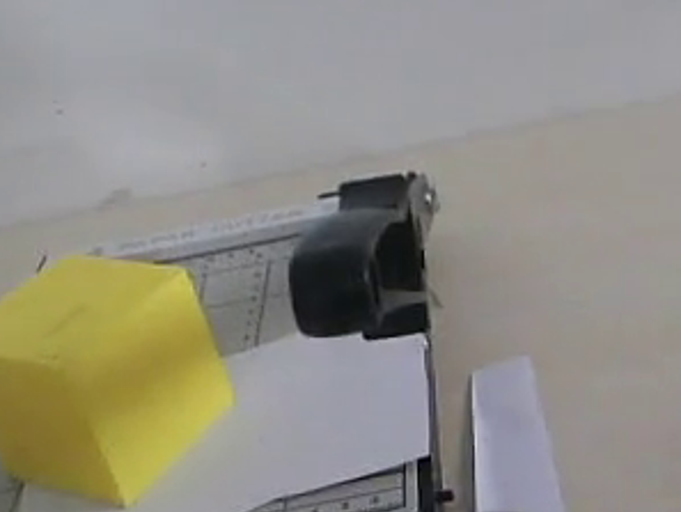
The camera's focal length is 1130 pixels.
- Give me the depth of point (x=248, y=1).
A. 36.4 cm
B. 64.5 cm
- B. 64.5 cm
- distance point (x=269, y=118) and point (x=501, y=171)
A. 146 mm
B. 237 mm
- A. 146 mm
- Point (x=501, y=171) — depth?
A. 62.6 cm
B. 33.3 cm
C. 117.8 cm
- A. 62.6 cm
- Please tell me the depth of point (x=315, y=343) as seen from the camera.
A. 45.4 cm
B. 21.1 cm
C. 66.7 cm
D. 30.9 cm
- A. 45.4 cm
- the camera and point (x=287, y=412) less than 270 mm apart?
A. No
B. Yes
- A. No
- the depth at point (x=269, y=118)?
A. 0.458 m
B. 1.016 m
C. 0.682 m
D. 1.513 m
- C. 0.682 m
